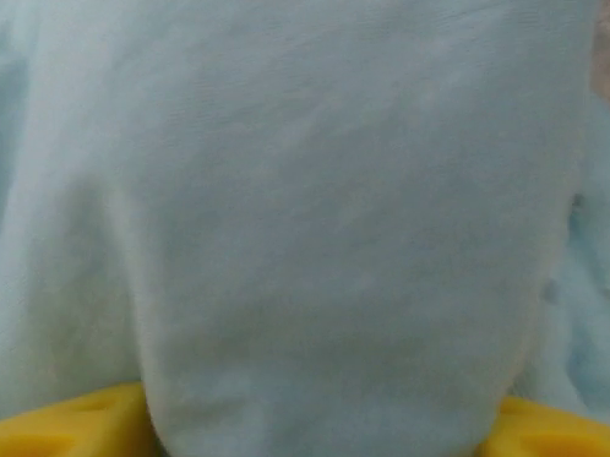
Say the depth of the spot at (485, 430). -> Close to 7.0 centimetres.
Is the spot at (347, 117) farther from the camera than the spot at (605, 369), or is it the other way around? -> The spot at (605, 369) is the farther one.
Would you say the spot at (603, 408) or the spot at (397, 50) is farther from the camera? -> The spot at (603, 408) is deeper.
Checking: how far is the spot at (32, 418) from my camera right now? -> Around 7.3 centimetres.
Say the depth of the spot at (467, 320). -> Estimated at 6.7 centimetres.
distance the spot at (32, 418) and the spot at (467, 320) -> Around 6.7 centimetres, point to point.
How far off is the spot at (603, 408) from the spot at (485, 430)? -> ~6.0 centimetres
